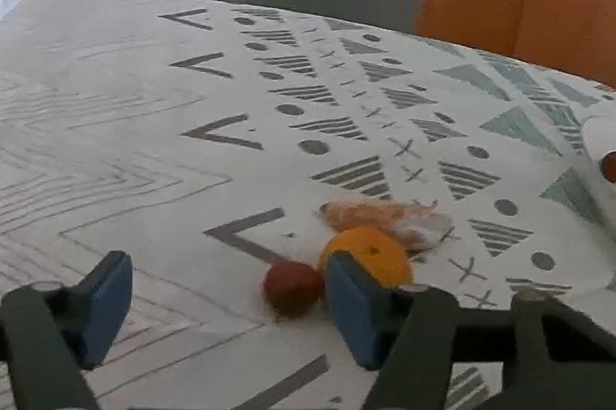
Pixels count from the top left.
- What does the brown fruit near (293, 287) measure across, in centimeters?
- About 2.4 cm.
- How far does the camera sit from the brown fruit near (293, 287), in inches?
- Somewhere near 8.6 in.
